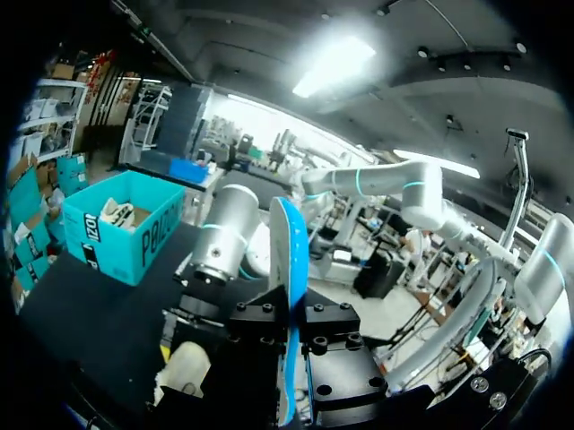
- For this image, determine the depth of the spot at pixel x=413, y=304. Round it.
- Approximately 2.3 m
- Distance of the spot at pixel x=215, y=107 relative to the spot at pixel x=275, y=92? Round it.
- Approximately 1.7 m
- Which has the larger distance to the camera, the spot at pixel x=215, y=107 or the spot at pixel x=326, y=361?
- The spot at pixel x=215, y=107
